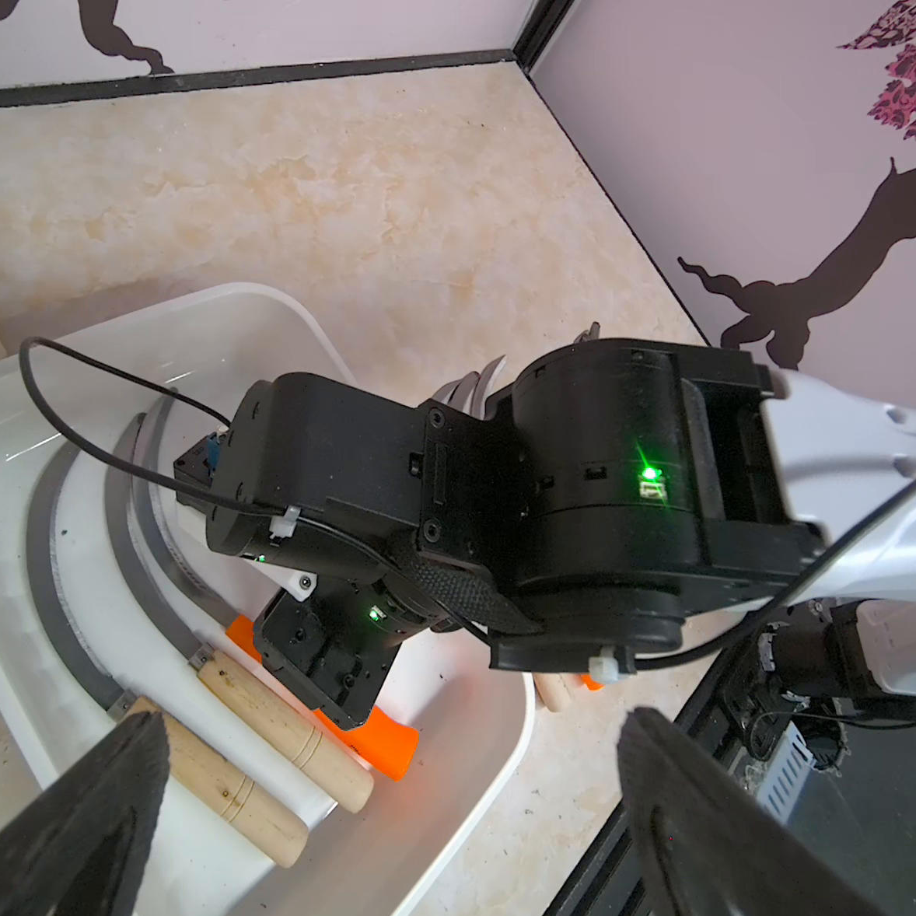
Prompt: To slide the white tray seen at x=229, y=335 toward the centre of the photo, which side of it should you push on, left or right?
Response: left

Prompt: With the camera held level facing north, which way from centre lies the white tray seen at x=229, y=335, west or east?
Response: west

